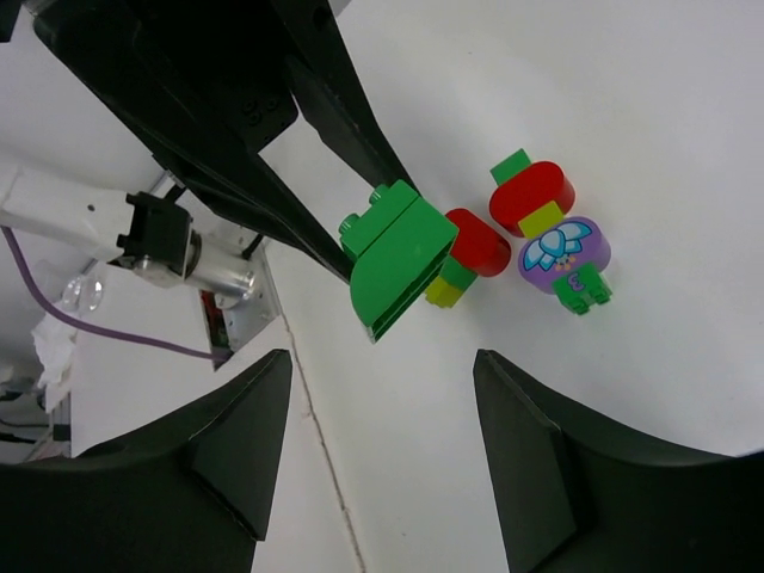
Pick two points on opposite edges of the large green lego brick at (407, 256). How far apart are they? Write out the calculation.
Real size ≈ 4.7 cm
Edges: (355, 312), (445, 216)
Apparent size = √((445 - 355)² + (312 - 216)²) = 132 px
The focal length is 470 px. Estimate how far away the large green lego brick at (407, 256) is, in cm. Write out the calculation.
Distance = focal length × real size / apparent size = 470 × 4.7 / 132 = 16.7 cm
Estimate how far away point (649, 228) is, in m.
0.338
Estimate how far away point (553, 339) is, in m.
0.359
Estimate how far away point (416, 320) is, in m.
0.439
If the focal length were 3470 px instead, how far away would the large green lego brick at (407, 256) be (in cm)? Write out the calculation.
Distance = focal length × real size / apparent size = 3470 × 4.7 / 132 = 123.6 cm
